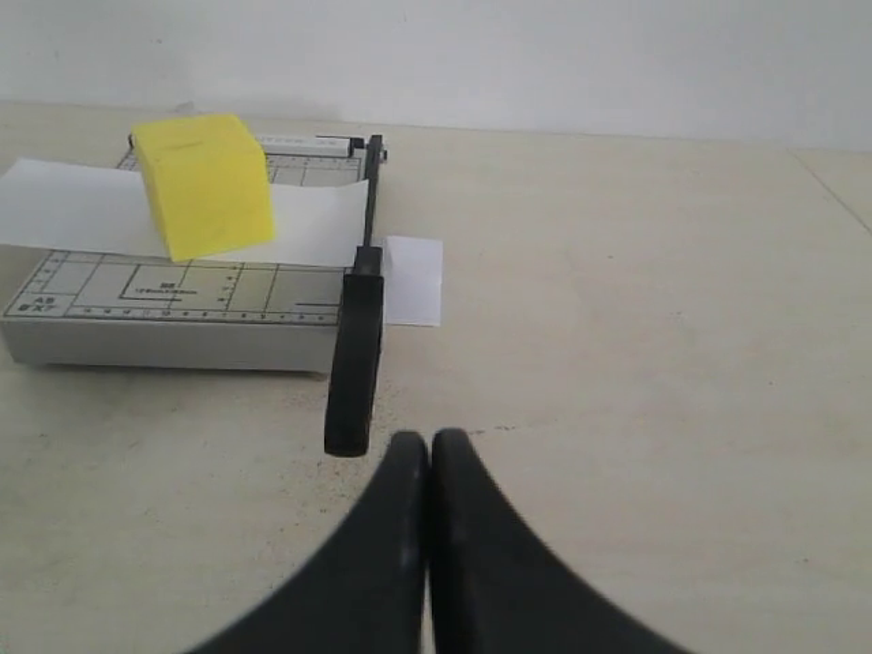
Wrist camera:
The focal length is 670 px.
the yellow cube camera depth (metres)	0.377
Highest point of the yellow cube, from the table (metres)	0.098
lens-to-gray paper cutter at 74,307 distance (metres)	0.357
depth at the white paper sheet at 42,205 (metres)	0.431
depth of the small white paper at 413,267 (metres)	0.470
